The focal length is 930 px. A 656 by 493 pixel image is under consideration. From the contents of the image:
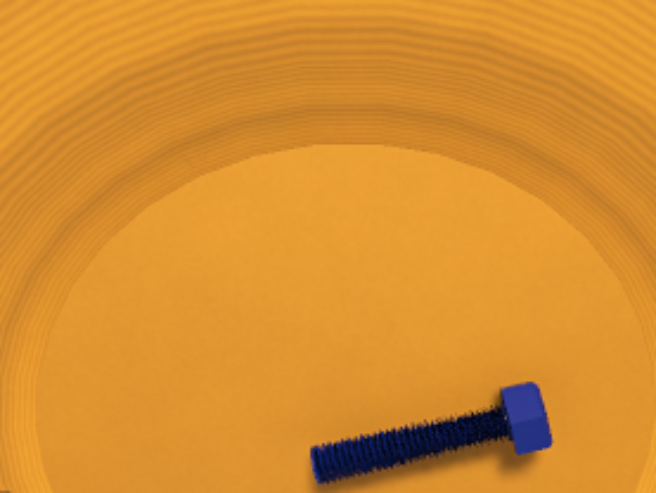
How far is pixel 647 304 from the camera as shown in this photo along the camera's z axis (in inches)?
5.08

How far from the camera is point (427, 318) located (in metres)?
0.13

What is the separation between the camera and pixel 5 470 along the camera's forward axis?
5.44 inches

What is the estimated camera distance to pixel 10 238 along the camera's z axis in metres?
0.12

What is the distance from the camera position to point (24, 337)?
0.13 m

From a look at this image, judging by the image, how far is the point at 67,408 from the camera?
0.14 metres

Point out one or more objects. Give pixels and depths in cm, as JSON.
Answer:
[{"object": "bolt", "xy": [441, 434], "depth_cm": 13.1}, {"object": "plate", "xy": [316, 254], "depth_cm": 12.7}]

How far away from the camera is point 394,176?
0.12 meters

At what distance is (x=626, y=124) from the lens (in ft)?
0.37
